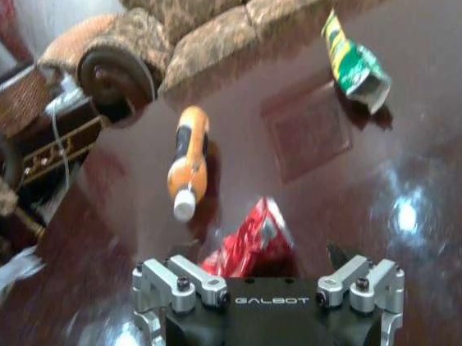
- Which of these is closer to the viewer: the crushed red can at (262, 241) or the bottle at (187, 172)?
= crushed red can
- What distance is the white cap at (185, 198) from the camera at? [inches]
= 15.0
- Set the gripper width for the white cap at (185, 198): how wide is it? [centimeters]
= 3.0
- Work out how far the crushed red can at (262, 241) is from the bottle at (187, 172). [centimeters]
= 16.8
